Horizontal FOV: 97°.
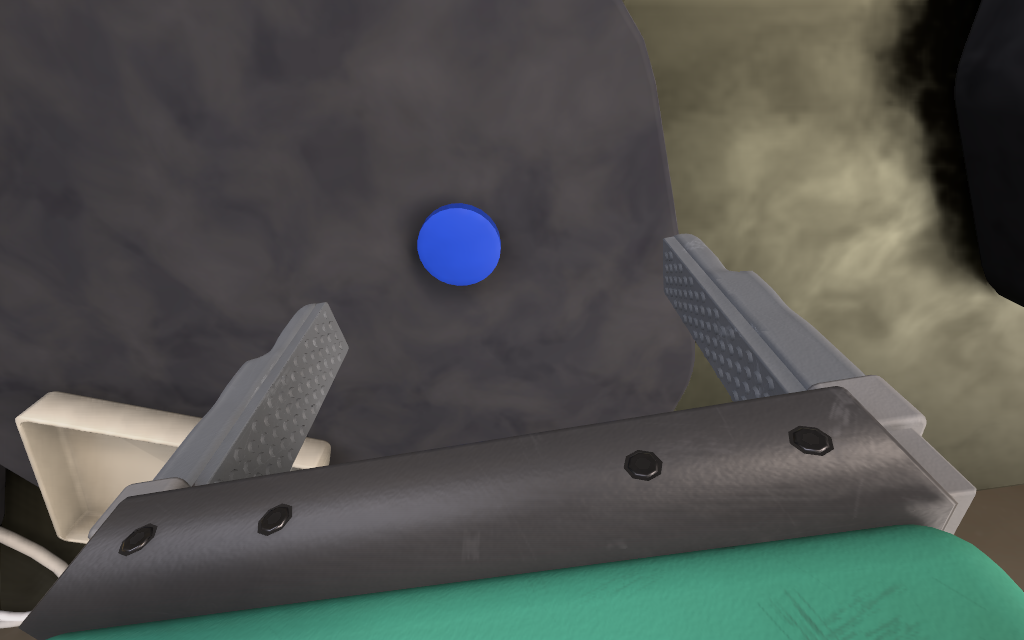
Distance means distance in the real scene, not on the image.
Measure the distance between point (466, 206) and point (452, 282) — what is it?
0.139 ft

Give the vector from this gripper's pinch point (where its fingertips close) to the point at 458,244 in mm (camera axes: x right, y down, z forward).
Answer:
(-23, -32, 85)

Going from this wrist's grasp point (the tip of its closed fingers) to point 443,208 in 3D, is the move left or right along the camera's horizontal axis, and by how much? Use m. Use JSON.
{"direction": "left", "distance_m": 0.030}

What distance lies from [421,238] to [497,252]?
0.040 meters

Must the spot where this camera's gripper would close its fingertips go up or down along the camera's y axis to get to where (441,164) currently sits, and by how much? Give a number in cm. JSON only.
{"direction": "up", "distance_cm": 6.9}

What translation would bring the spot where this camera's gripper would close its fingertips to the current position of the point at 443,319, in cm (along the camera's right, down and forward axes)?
(-3.6, 0.8, 12.0)

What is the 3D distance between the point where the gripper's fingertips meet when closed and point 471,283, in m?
0.100

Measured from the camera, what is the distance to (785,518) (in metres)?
0.049

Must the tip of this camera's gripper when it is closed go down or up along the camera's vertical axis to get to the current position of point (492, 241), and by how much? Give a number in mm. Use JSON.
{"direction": "up", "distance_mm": 33}

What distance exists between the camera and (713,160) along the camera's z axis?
295 mm

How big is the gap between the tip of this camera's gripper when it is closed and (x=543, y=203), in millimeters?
101

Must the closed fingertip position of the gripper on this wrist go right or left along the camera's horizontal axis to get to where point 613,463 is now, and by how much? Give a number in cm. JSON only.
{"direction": "right", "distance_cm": 1.9}

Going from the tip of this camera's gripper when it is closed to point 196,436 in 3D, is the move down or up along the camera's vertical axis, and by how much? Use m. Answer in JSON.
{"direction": "down", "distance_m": 0.034}

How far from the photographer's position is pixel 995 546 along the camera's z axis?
1008mm

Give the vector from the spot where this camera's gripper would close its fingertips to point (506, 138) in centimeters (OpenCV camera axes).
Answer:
(0.3, -8.0, 6.7)

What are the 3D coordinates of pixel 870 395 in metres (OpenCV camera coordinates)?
(0.059, 0.012, 0.074)

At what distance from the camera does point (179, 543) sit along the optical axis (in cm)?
6.2

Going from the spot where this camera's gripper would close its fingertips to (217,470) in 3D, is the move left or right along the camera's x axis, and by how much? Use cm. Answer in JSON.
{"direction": "left", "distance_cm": 5.5}

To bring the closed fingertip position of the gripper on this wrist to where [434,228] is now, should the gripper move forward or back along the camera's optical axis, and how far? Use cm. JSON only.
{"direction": "forward", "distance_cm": 8.0}
